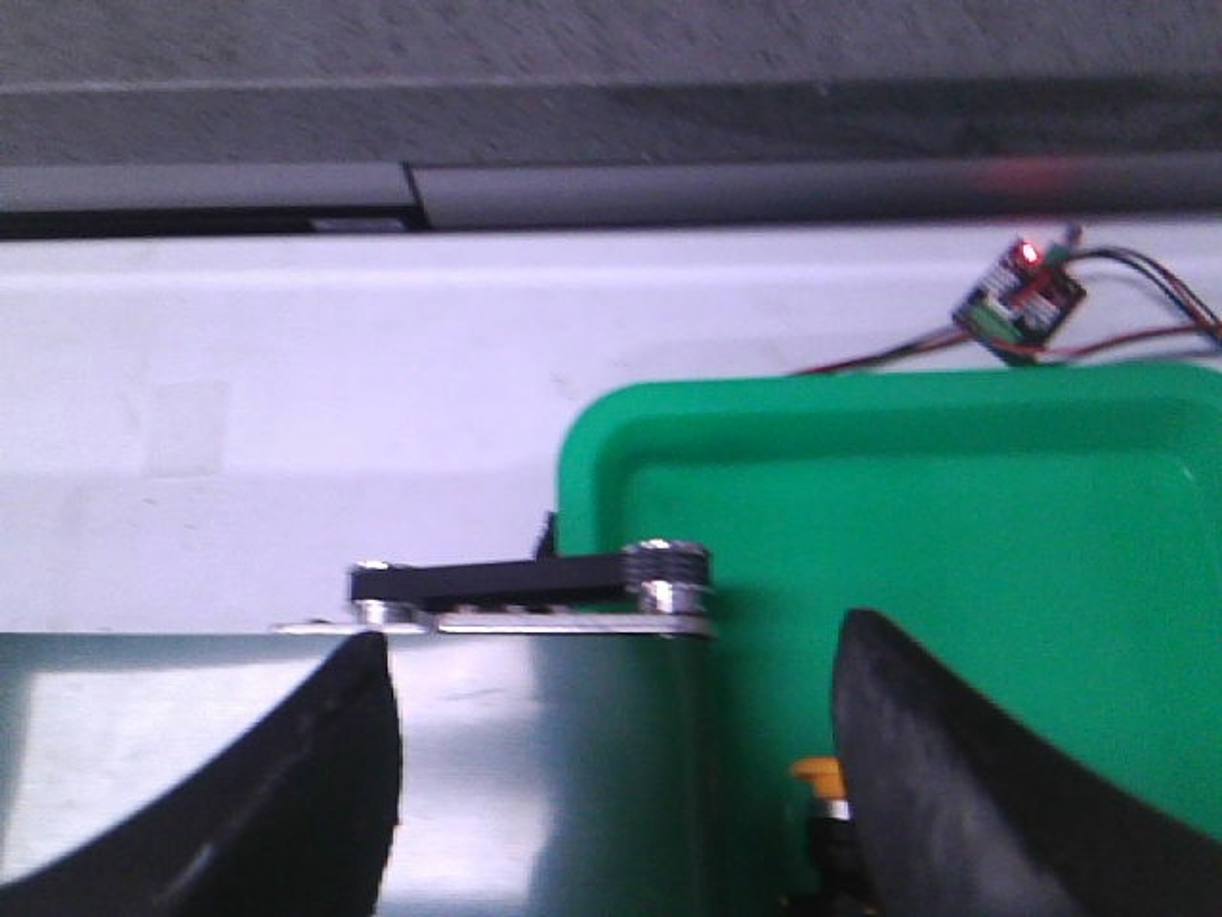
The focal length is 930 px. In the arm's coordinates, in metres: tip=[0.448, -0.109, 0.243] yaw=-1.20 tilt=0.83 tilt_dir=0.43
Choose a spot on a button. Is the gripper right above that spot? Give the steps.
Button: pixel (820, 780)
Going straight down, the gripper lands at: (663, 811)
Error right in the picture ≈ 0.049 m
Error up in the picture ≈ 0.012 m
Picture right, in the arm's axes = (cos(yaw), sin(yaw)) = (cos(-1.20), sin(-1.20)) = (0.362, -0.932)
Picture up, in the arm's axes = (-sin(yaw), cos(yaw)) = (0.932, 0.362)
Move = error right × picture right + error up × picture up = 0.049 × (0.362, -0.932) + 0.012 × (0.932, 0.362) = (0.029, -0.041) m
Target = tip + move = (0.448, -0.109) + (0.029, -0.041) = (0.477, -0.150) m
Distance to move = √(0.029² + (-0.041)²) = 0.050 m
Lined up (within 0.02 m)? 0.050 ≥ 0.02, so no
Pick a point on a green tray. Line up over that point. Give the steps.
Green tray: pixel (917, 516)
Going straight down, the gripper lands at: (663, 811)
Error right in the picture ≈ 0.099 m
Error up in the picture ≈ 0.106 m
Picture right, in the arm's axes = (cos(yaw), sin(yaw)) = (cos(-1.20), sin(-1.20)) = (0.362, -0.932)
Picture up, in the arm's axes = (-sin(yaw), cos(yaw)) = (0.932, 0.362)
Move = error right × picture right + error up × picture up = 0.099 × (0.362, -0.932) + 0.106 × (0.932, 0.362) = (0.135, -0.054) m
Target = tip + move = (0.448, -0.109) + (0.135, -0.054) = (0.583, -0.163) m
Distance to move = √(0.135² + (-0.054)²) = 0.145 m
Lined up already (within 0.02 m)? 0.145 ≥ 0.02, so no
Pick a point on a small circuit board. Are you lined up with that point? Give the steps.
Small circuit board: pixel (1022, 297)
Going straight down, the gripper lands at: (663, 811)
Error right in the picture ≈ 0.154 m
Error up in the picture ≈ 0.195 m
Picture right, in the arm's axes = (cos(yaw), sin(yaw)) = (cos(-1.20), sin(-1.20)) = (0.362, -0.932)
Picture up, in the arm's axes = (-sin(yaw), cos(yaw)) = (0.932, 0.362)
Move = error right × picture right + error up × picture up = 0.154 × (0.362, -0.932) + 0.195 × (0.932, 0.362) = (0.237, -0.073) m
Target = tip + move = (0.448, -0.109) + (0.237, -0.073) = (0.685, -0.182) m
Distance to move = √(0.237² + (-0.073)²) = 0.248 m
Lined up (within 0.02 m)? 0.248 ≥ 0.02, so no
